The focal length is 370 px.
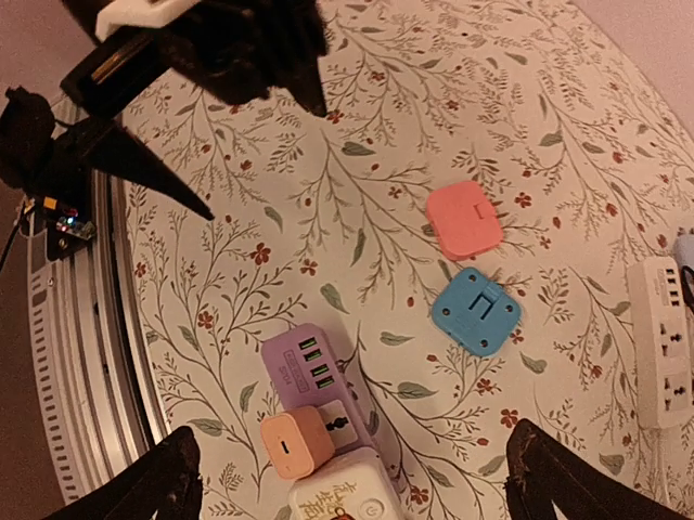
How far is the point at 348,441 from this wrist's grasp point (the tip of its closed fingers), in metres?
0.17

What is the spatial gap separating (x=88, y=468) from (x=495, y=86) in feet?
1.97

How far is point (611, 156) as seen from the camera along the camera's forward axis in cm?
33.4

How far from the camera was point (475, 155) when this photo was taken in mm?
342

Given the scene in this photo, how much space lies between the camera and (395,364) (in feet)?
0.94

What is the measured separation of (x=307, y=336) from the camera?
26.9cm

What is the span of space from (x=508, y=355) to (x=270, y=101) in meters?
0.35

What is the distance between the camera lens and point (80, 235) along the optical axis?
12.99 inches

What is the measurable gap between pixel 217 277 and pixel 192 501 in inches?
9.97

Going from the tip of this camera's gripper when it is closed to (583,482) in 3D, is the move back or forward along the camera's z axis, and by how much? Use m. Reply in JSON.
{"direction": "back", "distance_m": 0.037}

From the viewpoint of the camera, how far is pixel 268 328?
0.30m

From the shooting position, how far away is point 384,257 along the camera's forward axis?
0.32m

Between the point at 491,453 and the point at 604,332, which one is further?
the point at 604,332

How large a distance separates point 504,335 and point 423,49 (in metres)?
0.34

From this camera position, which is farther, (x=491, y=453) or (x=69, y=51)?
(x=69, y=51)

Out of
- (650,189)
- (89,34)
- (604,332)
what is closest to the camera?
(89,34)

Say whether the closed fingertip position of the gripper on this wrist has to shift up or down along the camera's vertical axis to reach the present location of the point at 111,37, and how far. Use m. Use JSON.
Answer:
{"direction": "up", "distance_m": 0.142}

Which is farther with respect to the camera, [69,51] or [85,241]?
[69,51]

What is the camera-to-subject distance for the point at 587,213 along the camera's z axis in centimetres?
31.4

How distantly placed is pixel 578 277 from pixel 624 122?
0.23m

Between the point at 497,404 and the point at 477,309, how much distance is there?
0.268ft

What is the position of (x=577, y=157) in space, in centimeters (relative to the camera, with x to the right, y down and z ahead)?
(24.5, -10.7, 33.5)

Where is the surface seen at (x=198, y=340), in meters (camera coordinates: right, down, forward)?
(-0.132, 0.073, 0.303)

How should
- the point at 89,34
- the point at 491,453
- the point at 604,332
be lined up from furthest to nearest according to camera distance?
the point at 604,332
the point at 491,453
the point at 89,34

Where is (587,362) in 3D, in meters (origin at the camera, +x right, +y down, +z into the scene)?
(0.210, 0.092, 0.271)

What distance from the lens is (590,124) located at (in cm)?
34.8

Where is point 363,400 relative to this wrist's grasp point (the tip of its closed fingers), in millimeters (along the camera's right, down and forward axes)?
(11, 60, 186)
